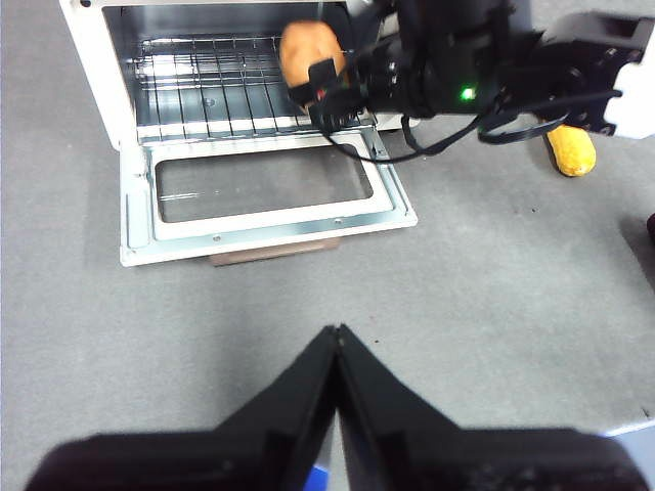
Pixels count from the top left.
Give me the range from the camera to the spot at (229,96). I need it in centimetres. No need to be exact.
57
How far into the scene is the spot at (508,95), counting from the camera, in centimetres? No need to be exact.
32
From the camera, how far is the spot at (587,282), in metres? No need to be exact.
0.53
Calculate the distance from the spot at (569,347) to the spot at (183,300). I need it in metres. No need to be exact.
0.39
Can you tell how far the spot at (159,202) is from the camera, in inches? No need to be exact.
20
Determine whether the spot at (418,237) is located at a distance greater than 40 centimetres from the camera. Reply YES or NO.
YES.
